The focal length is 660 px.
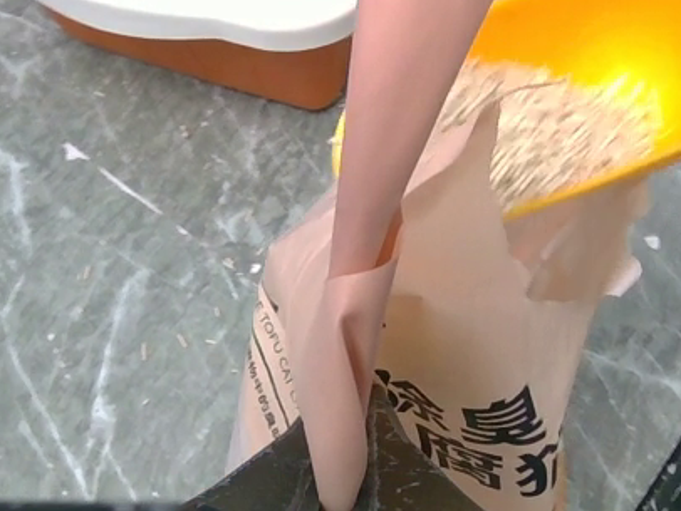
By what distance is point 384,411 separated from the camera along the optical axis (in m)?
0.120

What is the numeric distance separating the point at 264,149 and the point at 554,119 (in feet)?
0.964

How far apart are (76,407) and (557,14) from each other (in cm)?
32.4

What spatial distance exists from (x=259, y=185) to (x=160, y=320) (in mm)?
109

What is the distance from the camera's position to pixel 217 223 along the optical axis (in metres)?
0.429

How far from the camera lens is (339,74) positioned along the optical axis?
0.439 meters

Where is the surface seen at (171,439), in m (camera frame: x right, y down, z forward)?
(-0.093, 0.103, 0.363)

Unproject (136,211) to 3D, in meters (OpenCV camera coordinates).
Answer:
(-0.131, -0.027, 0.439)

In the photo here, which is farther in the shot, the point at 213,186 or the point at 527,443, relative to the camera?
the point at 213,186

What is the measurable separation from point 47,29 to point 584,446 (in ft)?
1.587

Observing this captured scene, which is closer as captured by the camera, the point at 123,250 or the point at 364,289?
the point at 364,289

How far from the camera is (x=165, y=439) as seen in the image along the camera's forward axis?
0.363m

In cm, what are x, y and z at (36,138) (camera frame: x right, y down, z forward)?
(-21.0, -8.0, 47.7)

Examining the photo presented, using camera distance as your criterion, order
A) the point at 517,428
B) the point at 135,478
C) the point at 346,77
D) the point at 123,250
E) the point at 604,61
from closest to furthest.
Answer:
1. the point at 517,428
2. the point at 604,61
3. the point at 135,478
4. the point at 123,250
5. the point at 346,77

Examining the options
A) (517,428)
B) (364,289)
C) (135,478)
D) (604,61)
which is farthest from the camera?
(135,478)

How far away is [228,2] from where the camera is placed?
0.360m

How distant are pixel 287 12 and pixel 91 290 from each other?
203mm

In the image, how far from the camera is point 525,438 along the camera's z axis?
0.550 ft

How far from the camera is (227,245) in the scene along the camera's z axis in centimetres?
42.0

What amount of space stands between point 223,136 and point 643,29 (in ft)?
1.047

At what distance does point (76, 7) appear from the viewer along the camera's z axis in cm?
38.3

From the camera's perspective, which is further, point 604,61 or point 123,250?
point 123,250

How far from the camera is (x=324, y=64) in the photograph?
1.374 ft
